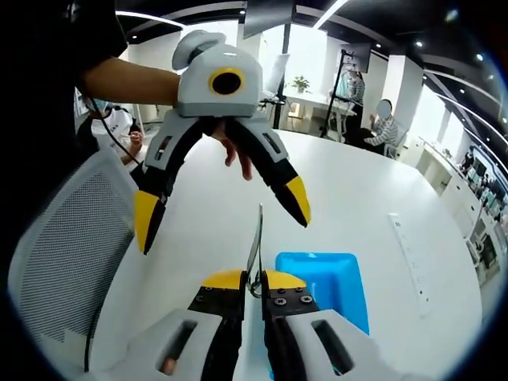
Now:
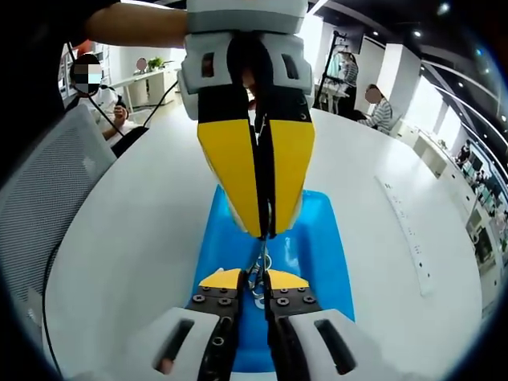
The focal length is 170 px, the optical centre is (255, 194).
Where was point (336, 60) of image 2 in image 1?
[345, 79]
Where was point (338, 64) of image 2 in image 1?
[346, 82]
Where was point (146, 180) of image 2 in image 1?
[193, 233]
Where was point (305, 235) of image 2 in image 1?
[334, 279]
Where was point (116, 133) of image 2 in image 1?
[132, 161]
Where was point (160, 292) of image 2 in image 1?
hidden
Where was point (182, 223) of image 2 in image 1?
hidden
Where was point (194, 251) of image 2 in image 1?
[255, 300]
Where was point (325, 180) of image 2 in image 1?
[347, 227]
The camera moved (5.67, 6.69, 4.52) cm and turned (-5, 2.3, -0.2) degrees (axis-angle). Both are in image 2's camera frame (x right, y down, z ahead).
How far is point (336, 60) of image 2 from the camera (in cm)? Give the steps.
In image 1: (345, 79)
Lens distortion: too large to triangulate
Estimated depth ≈ 119.5 cm
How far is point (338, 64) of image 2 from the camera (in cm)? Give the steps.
In image 1: (346, 82)
Lens distortion: too large to triangulate
Estimated depth ≈ 121.4 cm
